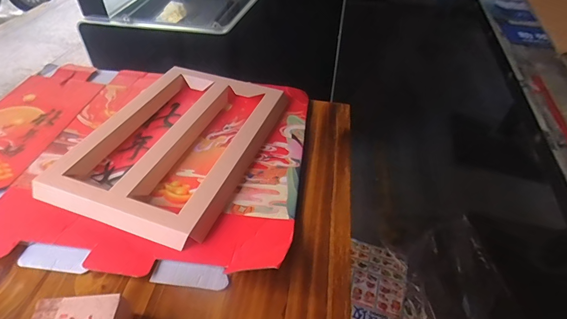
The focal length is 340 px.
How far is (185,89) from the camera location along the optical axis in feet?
2.474

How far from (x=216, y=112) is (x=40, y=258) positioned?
38.7 centimetres

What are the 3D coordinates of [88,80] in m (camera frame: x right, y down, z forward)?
(-0.446, -0.180, 0.775)

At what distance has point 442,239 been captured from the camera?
1.360 meters

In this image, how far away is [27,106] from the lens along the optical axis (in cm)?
68.9

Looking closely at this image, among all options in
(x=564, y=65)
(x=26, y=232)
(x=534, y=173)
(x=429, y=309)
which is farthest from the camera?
(x=534, y=173)

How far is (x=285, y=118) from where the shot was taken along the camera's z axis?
2.302 ft

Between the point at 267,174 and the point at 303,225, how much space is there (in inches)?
4.47

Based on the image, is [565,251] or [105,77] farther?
[565,251]

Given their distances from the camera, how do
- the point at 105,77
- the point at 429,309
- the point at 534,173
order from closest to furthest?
the point at 105,77
the point at 429,309
the point at 534,173

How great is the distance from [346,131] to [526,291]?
3.302 ft

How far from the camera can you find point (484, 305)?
3.876 ft

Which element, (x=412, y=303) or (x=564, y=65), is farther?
(x=412, y=303)

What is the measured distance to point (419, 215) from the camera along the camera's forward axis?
158.7 cm

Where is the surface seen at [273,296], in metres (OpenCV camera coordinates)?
(-0.013, 0.175, 0.431)

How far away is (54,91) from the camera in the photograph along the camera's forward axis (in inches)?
29.06

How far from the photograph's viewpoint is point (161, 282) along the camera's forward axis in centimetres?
43.9

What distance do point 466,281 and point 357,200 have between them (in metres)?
0.508

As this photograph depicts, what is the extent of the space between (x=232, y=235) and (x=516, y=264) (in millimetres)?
1230

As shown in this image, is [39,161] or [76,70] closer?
[39,161]

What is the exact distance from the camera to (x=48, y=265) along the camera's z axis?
44.5 cm

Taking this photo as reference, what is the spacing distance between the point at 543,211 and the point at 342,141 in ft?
4.685

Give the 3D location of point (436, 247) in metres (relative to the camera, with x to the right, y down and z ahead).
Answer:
(0.604, 0.347, 1.341)
